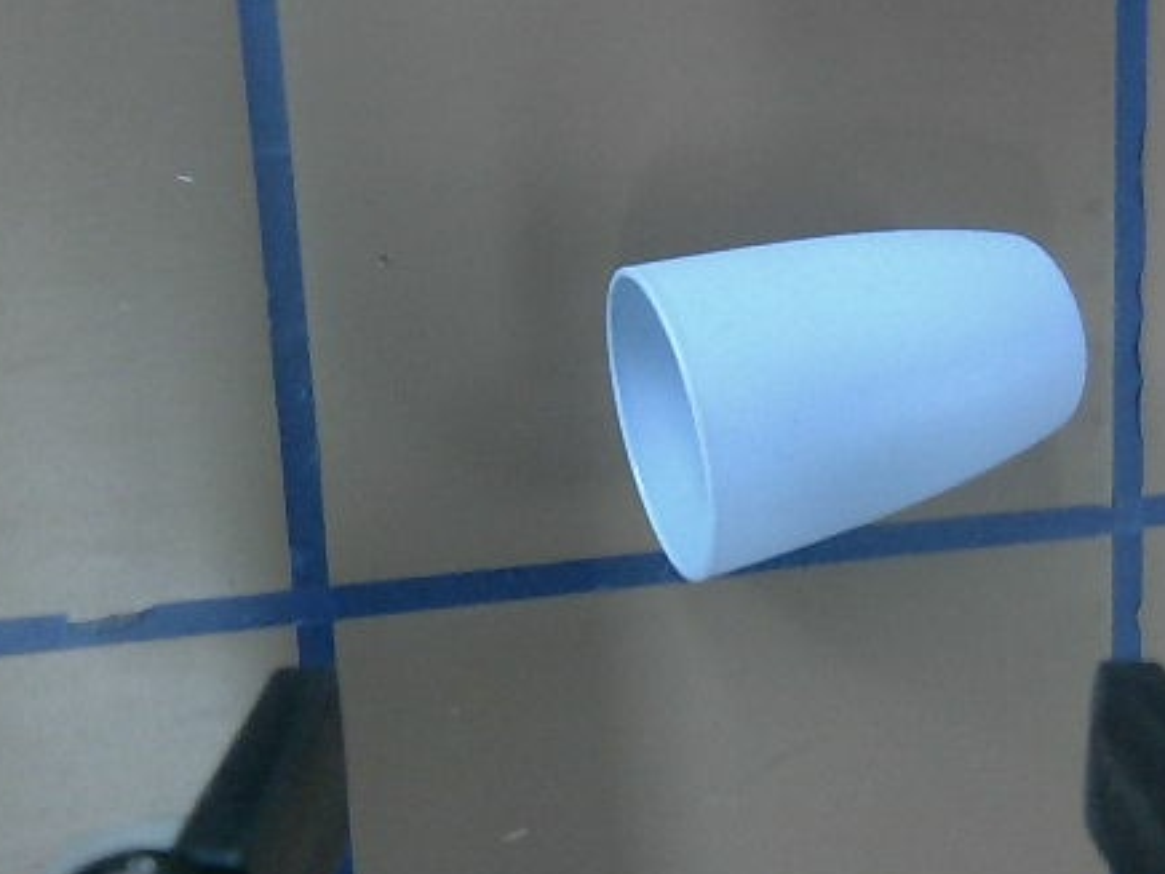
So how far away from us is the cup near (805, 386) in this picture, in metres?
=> about 0.280 metres
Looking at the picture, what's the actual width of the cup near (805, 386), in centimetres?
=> about 7.0 centimetres
